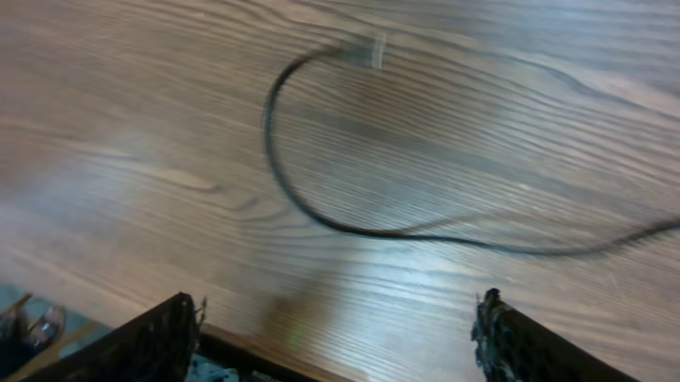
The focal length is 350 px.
Between the point at (606, 350) and the point at (202, 180), how far is it, in inches? A rough figure will do. Leave out the unit.
Answer:
15
With the point at (660, 85) as zero, what's the depth of the point at (270, 332), in inches? A rough figure will do. Leave out the unit.
Answer:
7
Range to the point at (418, 63), in inches? A rough figure will do. Leave out the unit.
Answer:
9
How much distance separates the camera from the point at (606, 350), in inches? A rough figure will do. Leave out the unit.
Answer:
11
